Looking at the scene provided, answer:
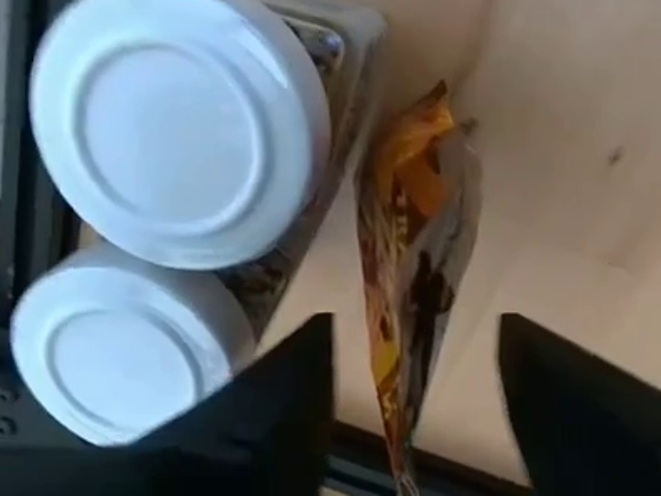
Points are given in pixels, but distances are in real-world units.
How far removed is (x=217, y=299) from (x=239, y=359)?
0.012 metres

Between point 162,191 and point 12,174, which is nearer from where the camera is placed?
point 162,191

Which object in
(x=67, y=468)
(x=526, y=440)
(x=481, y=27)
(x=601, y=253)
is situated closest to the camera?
(x=67, y=468)

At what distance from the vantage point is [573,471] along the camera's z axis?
75mm

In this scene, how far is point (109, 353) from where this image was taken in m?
0.096

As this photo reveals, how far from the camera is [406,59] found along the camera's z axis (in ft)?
0.546

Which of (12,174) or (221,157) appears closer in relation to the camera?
(221,157)

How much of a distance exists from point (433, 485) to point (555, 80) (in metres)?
0.167

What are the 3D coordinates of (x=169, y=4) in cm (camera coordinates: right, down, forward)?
(-2.1, -3.2, 7.3)

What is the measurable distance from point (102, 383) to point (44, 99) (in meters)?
0.050

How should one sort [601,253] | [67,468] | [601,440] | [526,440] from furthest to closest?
1. [601,253]
2. [526,440]
3. [601,440]
4. [67,468]

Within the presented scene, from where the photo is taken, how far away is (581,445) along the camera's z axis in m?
0.072

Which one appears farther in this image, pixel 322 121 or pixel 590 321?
pixel 590 321

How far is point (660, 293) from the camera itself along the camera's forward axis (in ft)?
0.605

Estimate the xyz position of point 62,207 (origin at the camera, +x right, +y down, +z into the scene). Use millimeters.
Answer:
(-93, -14, 196)

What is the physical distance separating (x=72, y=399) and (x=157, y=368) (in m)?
0.020

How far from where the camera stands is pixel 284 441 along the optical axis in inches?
2.58

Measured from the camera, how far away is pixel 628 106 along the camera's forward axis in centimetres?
16.0

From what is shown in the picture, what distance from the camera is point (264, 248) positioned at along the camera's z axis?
83mm

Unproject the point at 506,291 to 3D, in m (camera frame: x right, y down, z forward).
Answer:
(0.065, 0.016, 0.194)

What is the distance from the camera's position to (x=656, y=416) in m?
0.061

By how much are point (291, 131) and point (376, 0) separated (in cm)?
10.5

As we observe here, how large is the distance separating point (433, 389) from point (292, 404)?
0.530 feet
